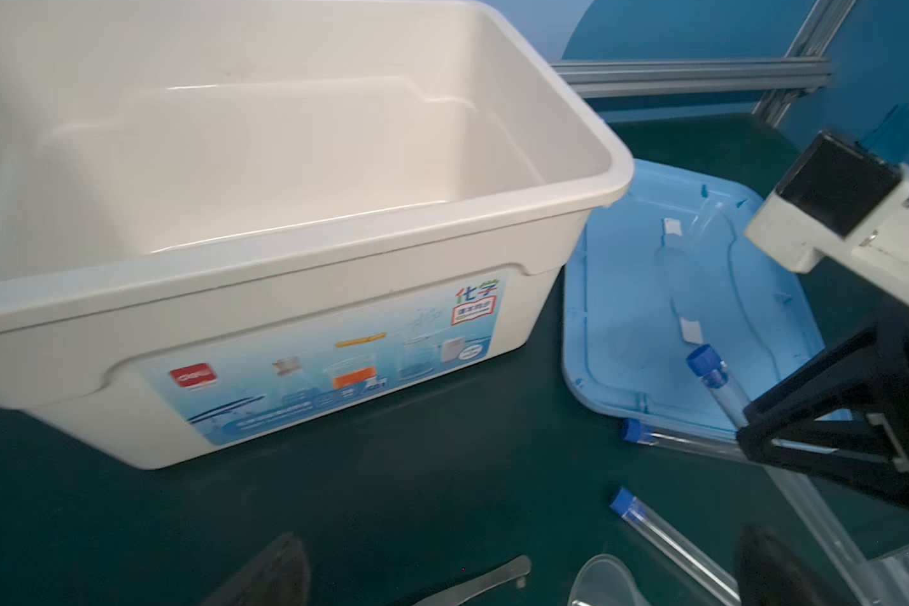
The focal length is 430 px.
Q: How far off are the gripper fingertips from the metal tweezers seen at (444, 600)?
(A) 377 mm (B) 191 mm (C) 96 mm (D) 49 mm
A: B
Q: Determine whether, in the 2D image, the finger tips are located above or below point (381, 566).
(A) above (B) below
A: A
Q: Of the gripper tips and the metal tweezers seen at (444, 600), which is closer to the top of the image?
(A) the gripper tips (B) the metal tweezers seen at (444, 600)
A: A
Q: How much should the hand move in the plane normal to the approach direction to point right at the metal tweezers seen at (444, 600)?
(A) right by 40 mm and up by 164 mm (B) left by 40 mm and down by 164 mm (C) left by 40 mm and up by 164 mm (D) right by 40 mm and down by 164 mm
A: B
